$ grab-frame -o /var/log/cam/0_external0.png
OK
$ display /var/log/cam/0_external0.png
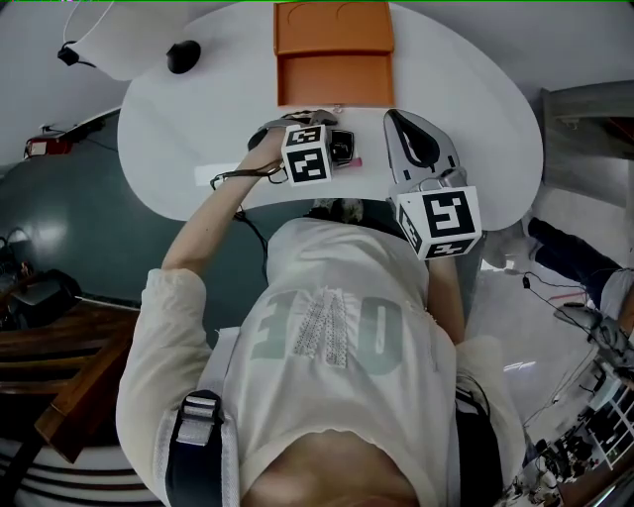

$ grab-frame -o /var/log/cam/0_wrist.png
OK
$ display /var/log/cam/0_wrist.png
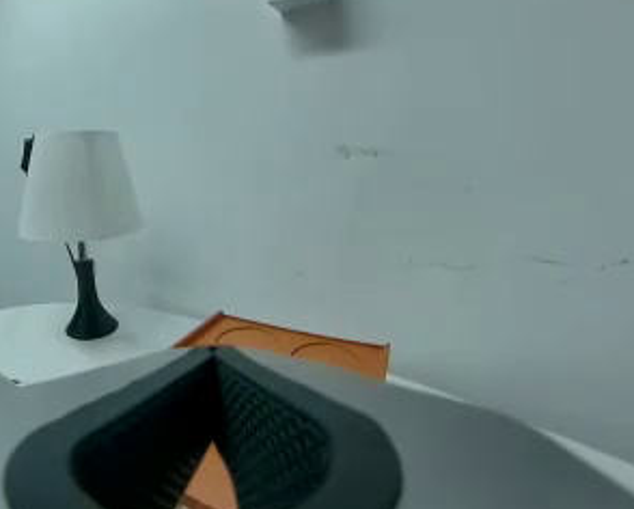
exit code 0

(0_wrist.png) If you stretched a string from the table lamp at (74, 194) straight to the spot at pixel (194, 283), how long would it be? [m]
about 0.288 m

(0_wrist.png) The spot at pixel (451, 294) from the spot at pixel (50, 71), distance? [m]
about 1.069 m

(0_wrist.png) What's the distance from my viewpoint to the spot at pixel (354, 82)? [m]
about 0.426 m

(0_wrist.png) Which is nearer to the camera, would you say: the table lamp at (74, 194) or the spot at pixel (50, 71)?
the table lamp at (74, 194)

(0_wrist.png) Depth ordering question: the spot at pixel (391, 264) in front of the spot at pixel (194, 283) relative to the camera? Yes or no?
yes

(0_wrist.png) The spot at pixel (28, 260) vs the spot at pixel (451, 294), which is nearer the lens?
the spot at pixel (451, 294)

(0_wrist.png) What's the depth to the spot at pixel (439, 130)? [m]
about 0.417 m

